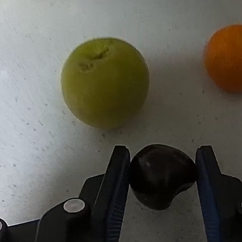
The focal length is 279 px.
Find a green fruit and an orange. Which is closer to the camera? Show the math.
Green fruit: pixel (104, 83), depth ≈ 12.8 cm
Orange: pixel (239, 58), depth ≈ 15.9 cm
Depths: 12.8 < 15.9
Closer to the camera: green fruit
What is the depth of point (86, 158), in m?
0.146
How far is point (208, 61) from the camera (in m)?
0.170
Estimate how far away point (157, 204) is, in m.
0.108
